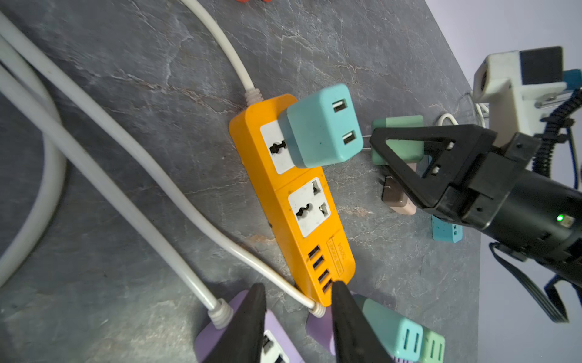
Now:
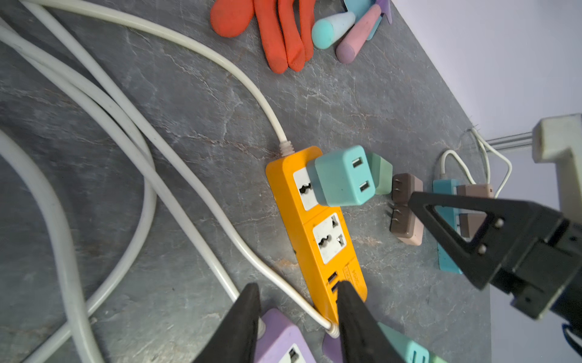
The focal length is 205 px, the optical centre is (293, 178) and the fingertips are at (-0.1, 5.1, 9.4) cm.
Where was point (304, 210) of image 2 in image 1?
[276, 173]
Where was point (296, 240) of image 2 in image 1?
[270, 210]
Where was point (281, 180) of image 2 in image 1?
[245, 136]
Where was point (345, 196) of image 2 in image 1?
[325, 152]
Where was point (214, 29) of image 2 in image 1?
out of view
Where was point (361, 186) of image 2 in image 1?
[345, 138]
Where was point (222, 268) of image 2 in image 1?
[172, 248]
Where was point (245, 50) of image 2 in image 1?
out of view
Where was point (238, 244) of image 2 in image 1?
[194, 218]
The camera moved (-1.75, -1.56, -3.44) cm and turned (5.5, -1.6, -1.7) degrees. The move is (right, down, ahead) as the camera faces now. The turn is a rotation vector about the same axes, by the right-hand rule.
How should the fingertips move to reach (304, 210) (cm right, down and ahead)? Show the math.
Match in image 1: (276, 173)
Lens distortion: small
Corrected for the turn = (276, 173) rotated by (-5.5, 1.6, 1.7) degrees = (282, 192)
Disparity in x = 282 - 304 = -22 px
Pixels from centre = 282 - 293 = -11 px
Depth = (focal length * move right - pixels from centre * move ahead) / disparity = (205 * (-1.75) - (-11) * (-3.44)) / (-22) = (-358.75 - 37.84) / (-22) = -396.59 / (-22) = 18.0 cm
Right of the camera ≈ 0.9 cm
Down from the camera ≈ 2.6 cm
Offset = (right, down, depth) - fingertips = (0.9, 2.6, 18.0) - (-0.1, 5.1, 9.4) = (1.0, -2.5, 8.6) cm
If I closed now, would that point be between the fingertips? no
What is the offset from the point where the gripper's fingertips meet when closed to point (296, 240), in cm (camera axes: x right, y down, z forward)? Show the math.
Match in image 1: (270, 210)
Lens distortion: small
Corrected for the turn = (270, 210) rotated by (-5.5, 1.6, 1.7) degrees = (274, 230)
Disparity in x = 274 - 296 = -22 px
Pixels from centre = 274 - 293 = -19 px
Depth = (focal length * move right - pixels from centre * move ahead) / disparity = (205 * (-1.75) - (-19) * (-3.44)) / (-22) = (-358.75 - 65.36) / (-22) = -424.11 / (-22) = 19.3 cm
Right of the camera ≈ 0.2 cm
Down from the camera ≈ 5.4 cm
Offset = (right, down, depth) - fingertips = (0.2, 5.4, 19.3) - (-0.1, 5.1, 9.4) = (0.3, 0.3, 9.9) cm
If I closed now, would that point be between the fingertips? no
